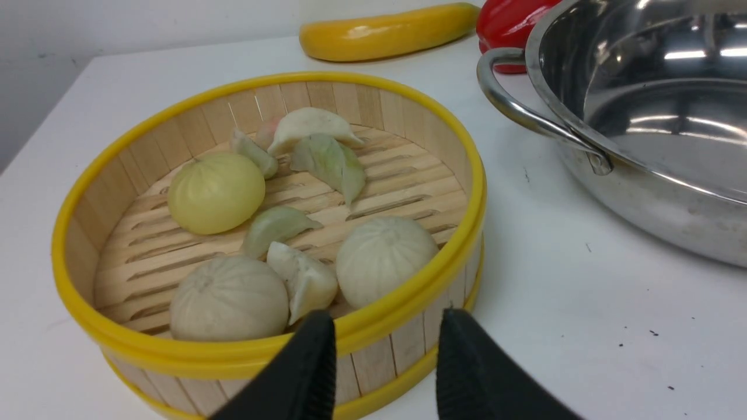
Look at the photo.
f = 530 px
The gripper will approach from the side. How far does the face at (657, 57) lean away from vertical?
30 degrees.
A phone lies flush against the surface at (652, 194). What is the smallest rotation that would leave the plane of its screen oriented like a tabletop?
72 degrees.
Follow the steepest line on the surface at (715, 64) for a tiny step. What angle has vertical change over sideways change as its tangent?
63 degrees.
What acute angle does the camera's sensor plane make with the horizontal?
48 degrees.
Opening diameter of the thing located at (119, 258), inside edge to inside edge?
9 inches.
